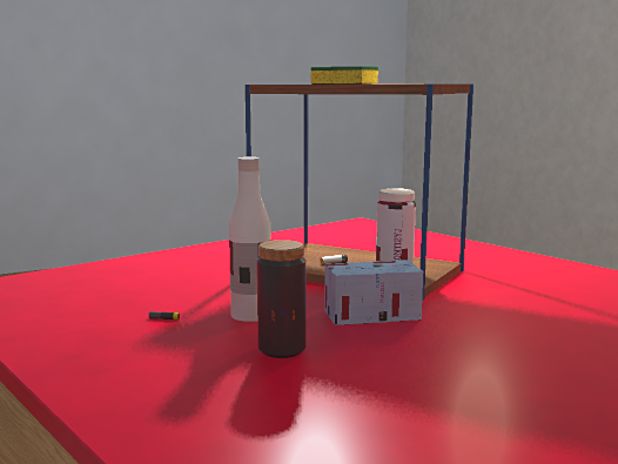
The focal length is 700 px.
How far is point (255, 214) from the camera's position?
981mm

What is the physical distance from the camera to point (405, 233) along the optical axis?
118.3 centimetres

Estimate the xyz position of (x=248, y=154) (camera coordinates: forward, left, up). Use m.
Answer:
(1.219, 0.105, 0.134)

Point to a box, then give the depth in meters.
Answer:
(373, 291), 0.990 meters

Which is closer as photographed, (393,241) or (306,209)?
(393,241)

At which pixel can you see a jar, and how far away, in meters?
(281, 298), 0.848 meters

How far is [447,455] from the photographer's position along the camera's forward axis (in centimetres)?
64.5

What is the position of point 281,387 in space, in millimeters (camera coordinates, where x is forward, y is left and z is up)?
(787, 31, -174)

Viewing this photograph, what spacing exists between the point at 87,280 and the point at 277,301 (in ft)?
1.657

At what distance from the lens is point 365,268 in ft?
3.320

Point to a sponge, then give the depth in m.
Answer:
(344, 75), 1.226 m

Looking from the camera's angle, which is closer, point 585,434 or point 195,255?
point 585,434

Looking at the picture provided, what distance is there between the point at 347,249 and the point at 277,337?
1.771 feet

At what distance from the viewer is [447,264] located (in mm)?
1263

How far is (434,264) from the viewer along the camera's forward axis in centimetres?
126.3

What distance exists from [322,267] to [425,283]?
19.5 centimetres

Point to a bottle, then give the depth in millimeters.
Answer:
(247,240), 981 millimeters

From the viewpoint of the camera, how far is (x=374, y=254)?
1.340 meters

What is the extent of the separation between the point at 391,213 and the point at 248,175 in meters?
0.300

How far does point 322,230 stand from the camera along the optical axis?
5.341ft
